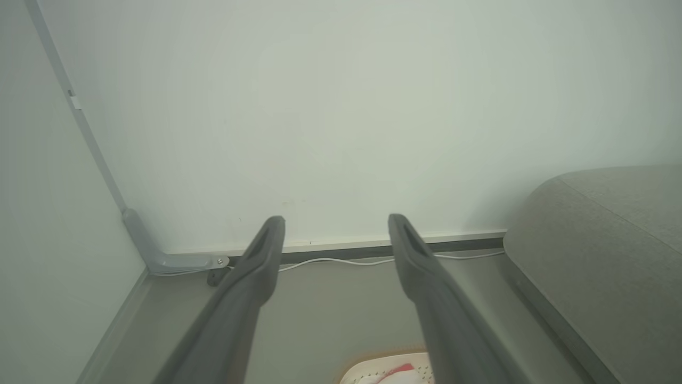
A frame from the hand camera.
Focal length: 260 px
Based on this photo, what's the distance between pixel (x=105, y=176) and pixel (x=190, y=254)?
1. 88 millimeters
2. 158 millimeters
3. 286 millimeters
3.

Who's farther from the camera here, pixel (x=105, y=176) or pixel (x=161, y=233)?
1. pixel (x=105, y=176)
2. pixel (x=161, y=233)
2.

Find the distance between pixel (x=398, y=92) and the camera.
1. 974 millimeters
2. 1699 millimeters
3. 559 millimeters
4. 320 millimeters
3.

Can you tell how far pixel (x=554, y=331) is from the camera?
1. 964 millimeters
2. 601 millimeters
2.

